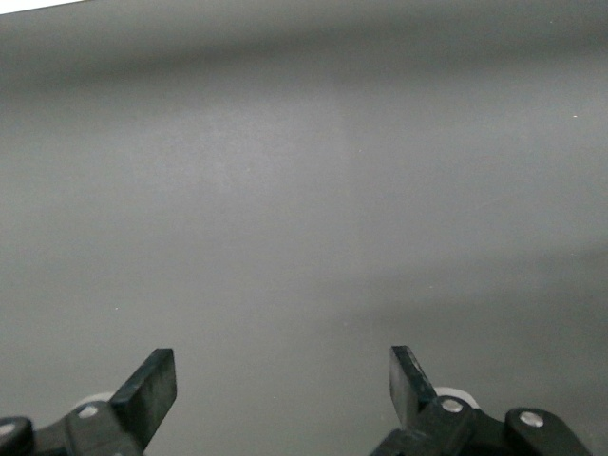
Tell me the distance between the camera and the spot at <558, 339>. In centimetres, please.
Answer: 62.5
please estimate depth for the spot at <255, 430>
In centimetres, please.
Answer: 65.5
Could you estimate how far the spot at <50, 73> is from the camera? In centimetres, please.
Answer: 60.4
